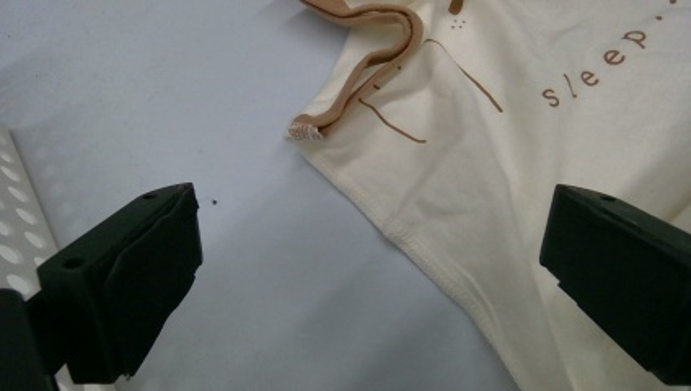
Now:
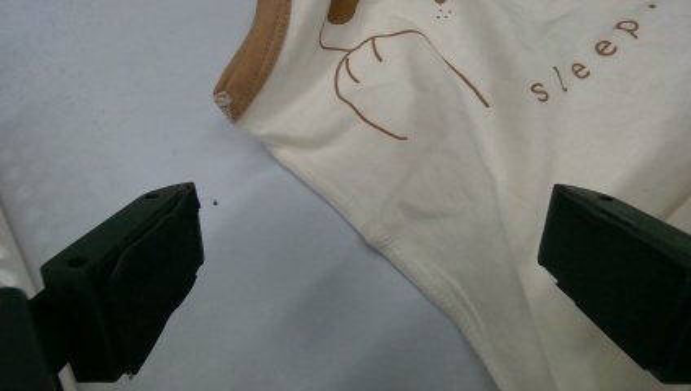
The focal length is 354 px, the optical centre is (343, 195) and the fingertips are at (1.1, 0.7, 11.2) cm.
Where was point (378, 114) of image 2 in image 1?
[399, 118]
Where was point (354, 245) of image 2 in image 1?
[373, 240]
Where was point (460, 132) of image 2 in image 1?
[476, 134]
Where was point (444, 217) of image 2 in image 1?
[459, 214]
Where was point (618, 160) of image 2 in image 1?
[626, 163]
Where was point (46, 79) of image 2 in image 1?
[80, 82]
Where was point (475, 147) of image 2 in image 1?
[488, 149]
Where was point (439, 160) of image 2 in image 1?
[455, 161]
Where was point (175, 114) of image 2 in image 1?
[202, 116]
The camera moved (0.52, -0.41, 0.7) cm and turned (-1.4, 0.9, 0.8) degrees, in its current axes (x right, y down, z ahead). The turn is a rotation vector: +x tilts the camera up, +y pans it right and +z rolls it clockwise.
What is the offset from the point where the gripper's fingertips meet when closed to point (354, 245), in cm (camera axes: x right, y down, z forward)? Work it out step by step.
In image 1: (373, 240)
Lens distortion: small
Without the rotation = (373, 240) rotated by (1.4, -0.9, -0.8) degrees = (368, 231)
Shift in x = 368 − 354 = 14 px
Pixels from centre = 368 − 343 = 25 px
Depth = (focal length × move right − pixels from centre × move ahead) ÷ shift = (354 × 0.52 − 25 × 0.7) ÷ 14 = (184.08 − 17.5) ÷ 14 = 166.58 ÷ 14 = 11.9 cm
Right of the camera = (x − centre x) × depth ÷ focal length = (354 − 343) × 11.9 ÷ 354 = 0.4 cm
Down from the camera = (y − centre y) × depth ÷ focal length = (245 − 195) × 11.9 ÷ 354 = 1.7 cm
Offset = (right, down, depth) − fingertips = (0.4, 1.7, 11.9) − (1.1, 0.7, 11.2) = (-0.7, 1.0, 0.7) cm
If I closed now, would that point be between the fingertips? maybe
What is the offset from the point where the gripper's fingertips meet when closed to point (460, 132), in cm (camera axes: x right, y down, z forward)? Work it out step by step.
In image 1: (476, 134)
Lens distortion: small
Without the rotation = (476, 134) rotated by (1.4, -0.9, -0.8) degrees = (469, 124)
Shift in x = 469 − 460 = 9 px, too small to triangulate
Depth by eye ≈ 13.6 cm
Right of the camera = (x − centre x) × depth ÷ focal length = (460 − 343) × 13.6 ÷ 354 = 4.5 cm
Down from the camera = (y − centre y) × depth ÷ focal length = (132 − 195) × 13.6 ÷ 354 = -2.4 cm
Offset = (right, down, depth) − fingertips = (4.5, -2.4, 13.6) − (1.1, 0.7, 11.2) = (3.4, -3.1, 2.4) cm
If I closed now, would that point be between the fingertips? no
